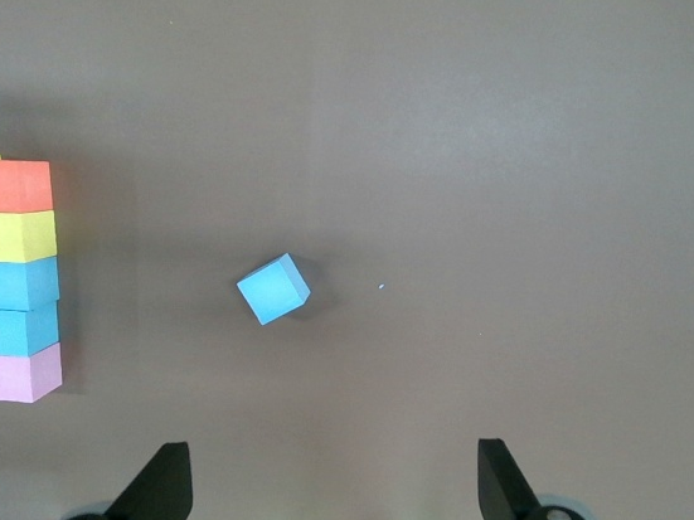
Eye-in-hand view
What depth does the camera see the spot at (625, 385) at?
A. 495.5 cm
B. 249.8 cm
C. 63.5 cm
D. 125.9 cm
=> C. 63.5 cm
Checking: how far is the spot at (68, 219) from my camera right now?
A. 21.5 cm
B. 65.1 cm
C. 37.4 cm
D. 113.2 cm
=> B. 65.1 cm
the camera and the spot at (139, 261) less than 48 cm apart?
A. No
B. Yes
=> A. No
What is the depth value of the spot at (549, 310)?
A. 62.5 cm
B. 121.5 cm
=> A. 62.5 cm
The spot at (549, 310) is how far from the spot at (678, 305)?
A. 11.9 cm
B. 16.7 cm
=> B. 16.7 cm
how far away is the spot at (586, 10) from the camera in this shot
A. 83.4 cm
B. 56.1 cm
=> B. 56.1 cm
